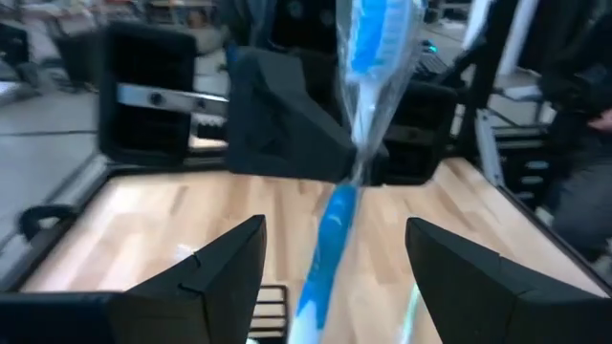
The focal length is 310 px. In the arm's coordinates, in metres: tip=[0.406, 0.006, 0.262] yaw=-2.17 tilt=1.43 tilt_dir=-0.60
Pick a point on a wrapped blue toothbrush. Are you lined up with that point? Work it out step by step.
Wrapped blue toothbrush: pixel (329, 220)
Spot straight below the gripper: (337, 228)
Offset right in the image ~ -0.003 m
Offset up in the image ~ -0.004 m
Image right, in the arm's axes = (cos(yaw), sin(yaw)) = (cos(-2.17), sin(-2.17)) = (-0.564, -0.826)
Image up, in the arm's axes = (-sin(yaw), cos(yaw)) = (0.826, -0.564)
Move = offset right * image right + offset up * image up = -0.003 * (-0.564, -0.826) + (-0.004) * (0.826, -0.564) = (-0.002, 0.005) m
Target = tip + move = (0.406, 0.006) + (-0.002, 0.005) = (0.404, 0.011) m
Distance to move = sqrt((-0.002)**2 + 0.005**2) = 0.005 m
Lined up (within 0.02 m)? 0.005 < 0.02, so yes
